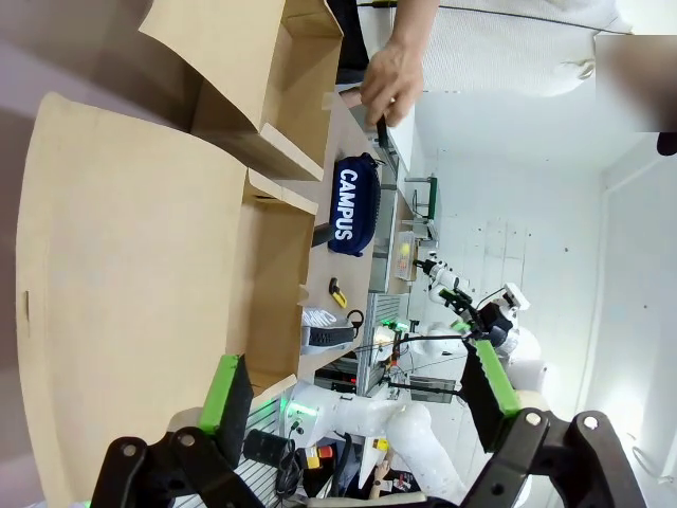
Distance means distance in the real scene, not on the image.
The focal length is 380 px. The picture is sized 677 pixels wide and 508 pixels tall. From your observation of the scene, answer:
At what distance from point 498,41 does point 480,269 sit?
287.8 centimetres

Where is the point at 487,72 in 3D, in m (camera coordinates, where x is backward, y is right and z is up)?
(-0.691, 0.307, 0.388)

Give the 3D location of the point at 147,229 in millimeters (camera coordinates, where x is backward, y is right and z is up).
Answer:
(-228, -124, 20)

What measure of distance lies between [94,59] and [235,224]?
192 millimetres

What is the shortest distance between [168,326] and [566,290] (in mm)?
3493

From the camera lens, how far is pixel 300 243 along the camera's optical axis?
51.4cm

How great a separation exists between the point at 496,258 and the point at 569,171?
112.1cm

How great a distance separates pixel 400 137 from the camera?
1.502m

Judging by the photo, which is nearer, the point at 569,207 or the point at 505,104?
the point at 505,104

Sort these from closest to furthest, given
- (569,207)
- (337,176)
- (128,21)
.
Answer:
(128,21), (337,176), (569,207)

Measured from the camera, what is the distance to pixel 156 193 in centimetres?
23.2

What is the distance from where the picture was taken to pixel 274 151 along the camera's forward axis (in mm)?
388

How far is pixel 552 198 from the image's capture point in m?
3.127

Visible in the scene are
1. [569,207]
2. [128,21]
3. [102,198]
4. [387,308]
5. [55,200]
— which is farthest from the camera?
[569,207]

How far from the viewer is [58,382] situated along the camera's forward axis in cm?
16.3

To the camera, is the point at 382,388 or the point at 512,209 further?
the point at 512,209

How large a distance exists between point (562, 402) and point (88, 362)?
3662 millimetres

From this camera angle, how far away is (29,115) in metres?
0.193

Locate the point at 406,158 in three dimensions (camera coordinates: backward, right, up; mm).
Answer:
(-1673, 306, 458)

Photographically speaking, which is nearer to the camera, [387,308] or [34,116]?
[34,116]

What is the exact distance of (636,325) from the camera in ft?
7.115

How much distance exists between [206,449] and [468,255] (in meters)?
3.451

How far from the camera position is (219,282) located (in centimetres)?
31.1
